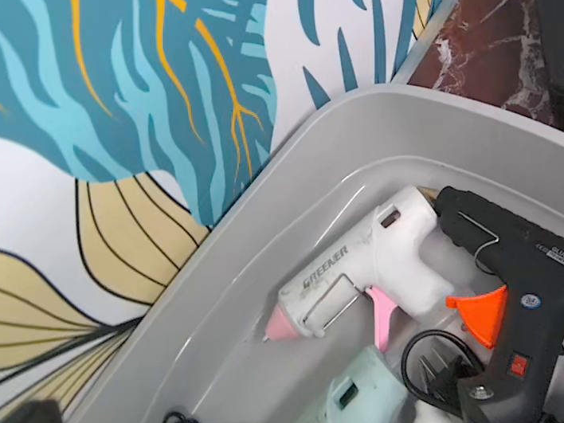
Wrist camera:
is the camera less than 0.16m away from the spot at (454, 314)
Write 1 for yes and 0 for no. 0
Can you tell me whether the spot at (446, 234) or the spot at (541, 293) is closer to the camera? the spot at (541, 293)
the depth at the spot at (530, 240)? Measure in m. 0.369m
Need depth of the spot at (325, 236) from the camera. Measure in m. 0.486m
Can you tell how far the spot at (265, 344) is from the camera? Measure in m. 0.473m
